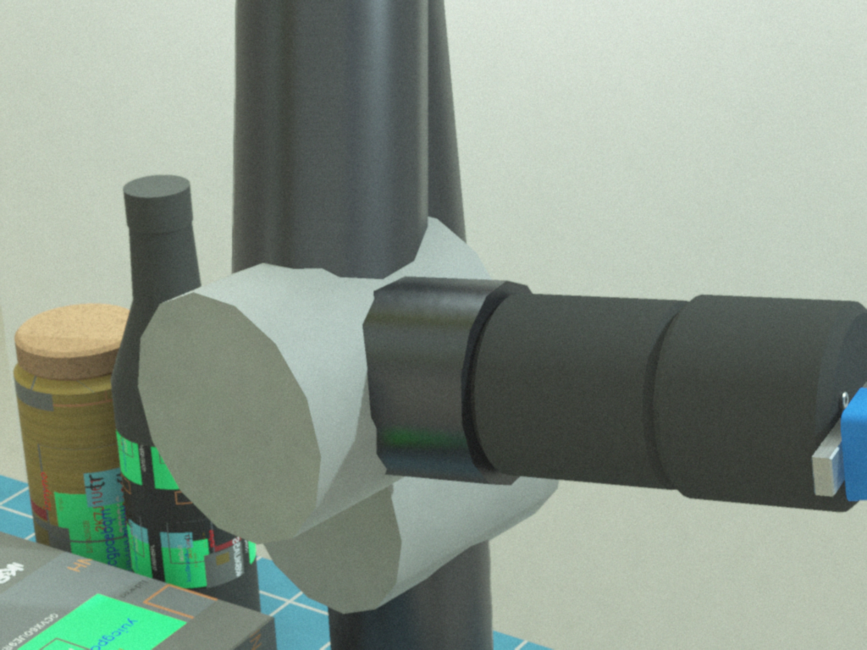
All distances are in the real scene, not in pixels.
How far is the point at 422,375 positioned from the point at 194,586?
13.81 inches

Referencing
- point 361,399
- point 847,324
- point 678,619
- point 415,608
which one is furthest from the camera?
point 678,619

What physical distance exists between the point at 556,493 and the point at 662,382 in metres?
0.620

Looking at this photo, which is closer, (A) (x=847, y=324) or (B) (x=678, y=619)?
(A) (x=847, y=324)

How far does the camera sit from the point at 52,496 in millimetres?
1020

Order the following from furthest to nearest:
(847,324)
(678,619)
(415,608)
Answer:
(678,619) → (415,608) → (847,324)

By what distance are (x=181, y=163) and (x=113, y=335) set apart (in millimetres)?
341

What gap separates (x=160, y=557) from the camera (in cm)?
98.6

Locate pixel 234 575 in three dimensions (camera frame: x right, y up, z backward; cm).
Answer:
(-9.4, -11.8, -99.8)

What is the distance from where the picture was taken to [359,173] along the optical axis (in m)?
0.708

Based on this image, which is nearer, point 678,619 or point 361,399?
point 361,399

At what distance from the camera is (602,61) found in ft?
3.693

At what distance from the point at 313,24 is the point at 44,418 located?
0.355 m

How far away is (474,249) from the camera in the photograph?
4.004ft

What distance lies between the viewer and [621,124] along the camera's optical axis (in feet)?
3.717

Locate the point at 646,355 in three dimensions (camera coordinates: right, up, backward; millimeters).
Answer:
(65, -9, -645)

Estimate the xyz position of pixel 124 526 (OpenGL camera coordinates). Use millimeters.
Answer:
(-151, -98, -1026)

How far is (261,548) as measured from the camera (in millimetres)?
1415

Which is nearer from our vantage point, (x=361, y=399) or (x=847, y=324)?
(x=847, y=324)

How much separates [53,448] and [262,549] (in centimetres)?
42.3

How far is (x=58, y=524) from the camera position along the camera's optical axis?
40.36 inches

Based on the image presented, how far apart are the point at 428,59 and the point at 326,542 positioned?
0.193 metres

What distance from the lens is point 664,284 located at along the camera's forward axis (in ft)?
3.788
